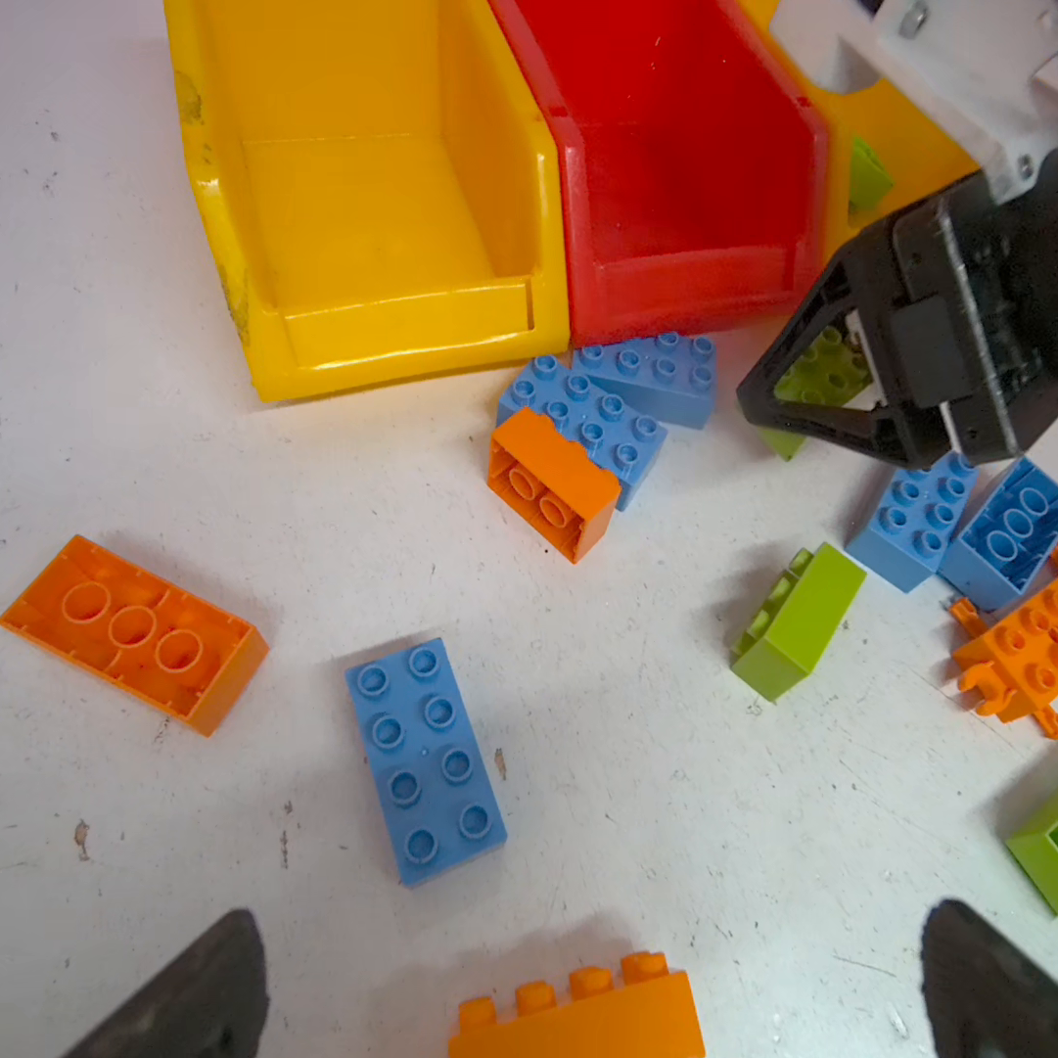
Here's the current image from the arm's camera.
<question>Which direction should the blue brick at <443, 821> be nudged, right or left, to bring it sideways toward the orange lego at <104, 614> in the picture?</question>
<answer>Left.</answer>
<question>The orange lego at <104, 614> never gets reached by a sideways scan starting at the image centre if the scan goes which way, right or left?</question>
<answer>Right.</answer>
